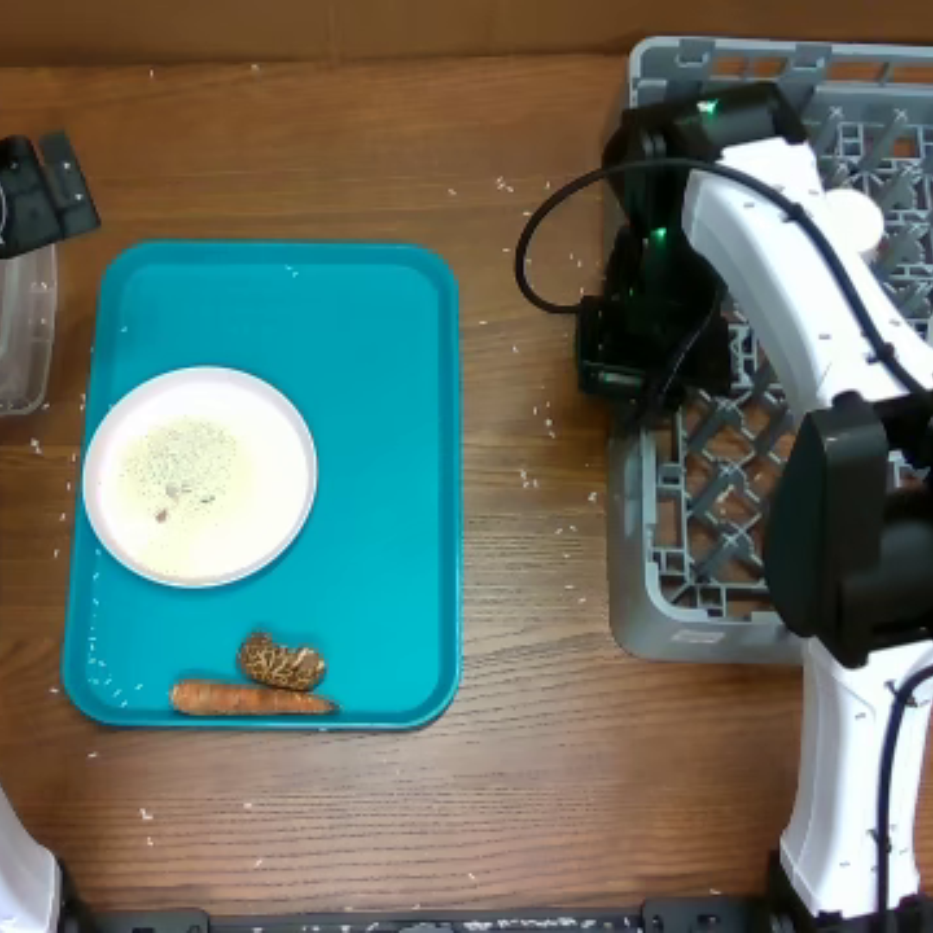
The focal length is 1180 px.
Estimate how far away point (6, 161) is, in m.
0.75
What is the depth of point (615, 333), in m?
0.80
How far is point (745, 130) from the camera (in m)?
0.64
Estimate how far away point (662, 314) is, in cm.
74.3
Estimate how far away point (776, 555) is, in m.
0.58
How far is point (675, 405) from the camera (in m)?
0.79
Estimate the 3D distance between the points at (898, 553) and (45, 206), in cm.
53.4
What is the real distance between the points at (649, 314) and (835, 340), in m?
0.21
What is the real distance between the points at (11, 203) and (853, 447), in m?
0.52
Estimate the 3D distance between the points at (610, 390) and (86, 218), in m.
0.36
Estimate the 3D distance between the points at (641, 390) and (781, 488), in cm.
23.0
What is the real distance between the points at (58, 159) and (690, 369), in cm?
43.7
